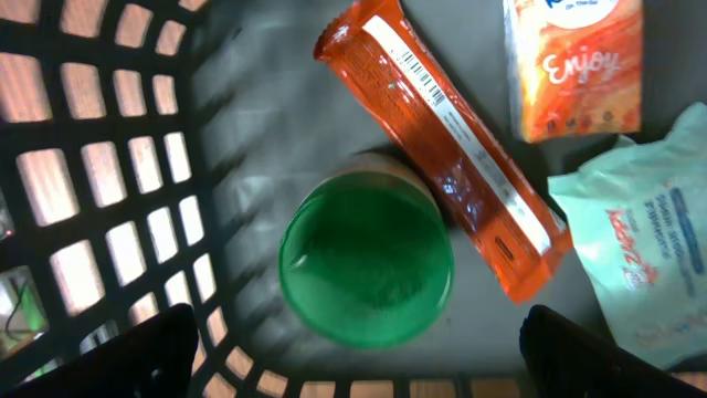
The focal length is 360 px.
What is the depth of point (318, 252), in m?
0.13
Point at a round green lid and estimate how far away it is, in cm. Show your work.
Location: (367, 260)
Edges: (311, 194), (428, 326)
Span in the image = √((428 - 311)² + (326 - 194)²) = 176 px
Real span ≈ 6.6 cm
Distance from the camera = focal length × real span / span in the image = 360 × 6.6 / 176 = 13.5 cm
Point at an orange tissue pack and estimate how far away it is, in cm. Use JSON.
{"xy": [574, 66], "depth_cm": 16.0}
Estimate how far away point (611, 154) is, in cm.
17.8
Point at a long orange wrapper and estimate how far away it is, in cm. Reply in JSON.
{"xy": [453, 149], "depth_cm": 18.2}
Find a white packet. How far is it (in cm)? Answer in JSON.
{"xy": [640, 260], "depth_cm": 18.1}
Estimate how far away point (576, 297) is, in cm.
20.6
